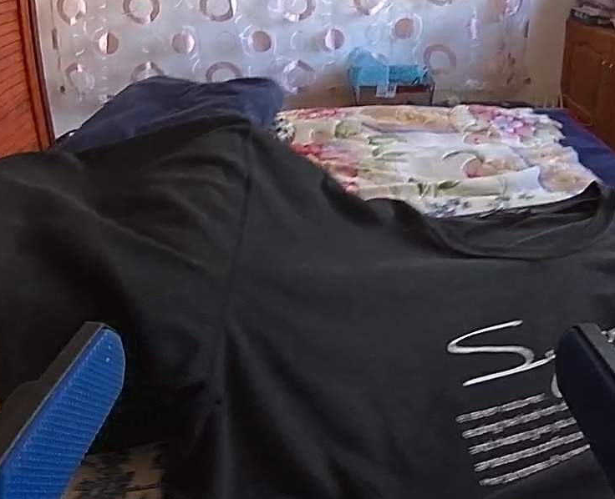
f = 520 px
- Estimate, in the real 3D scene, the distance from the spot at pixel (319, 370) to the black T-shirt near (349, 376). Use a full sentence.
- Between the spot at pixel (319, 370) and the black T-shirt near (349, 376), the distance is 1.6 centimetres.
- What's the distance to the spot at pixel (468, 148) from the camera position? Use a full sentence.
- The spot at pixel (468, 148) sits 117.9 centimetres from the camera.
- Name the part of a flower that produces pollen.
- The anther, part of the stamen
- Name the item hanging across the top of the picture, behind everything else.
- It is a curtain with a pattern of circles and rings.
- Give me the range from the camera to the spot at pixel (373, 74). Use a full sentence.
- The photo places the spot at pixel (373, 74) at a depth of 188.5 centimetres.
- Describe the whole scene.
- A gripper's two fingers reach in from the bottom of the view, with a dark T-shirt with pale lettering and stripes spread out in front of them. Behind it are floral fabric and a dark blue cloth. Farther back are a patterned curtain and wooden furniture at the sides of the room.
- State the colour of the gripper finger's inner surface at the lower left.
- It is blue.
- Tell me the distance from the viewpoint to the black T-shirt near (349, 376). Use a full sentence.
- Along the camera's viewing axis, the black T-shirt near (349, 376) is 26.0 centimetres out.
